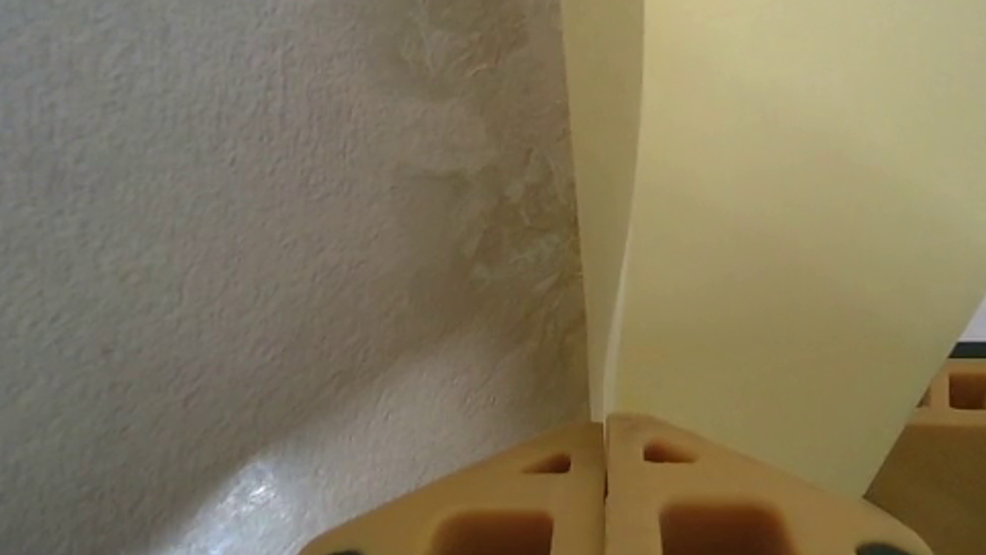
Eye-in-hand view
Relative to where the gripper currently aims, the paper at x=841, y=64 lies thirty-four millimetres to the right and thirty-four millimetres up.
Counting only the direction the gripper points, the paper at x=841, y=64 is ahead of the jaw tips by forty millimetres.
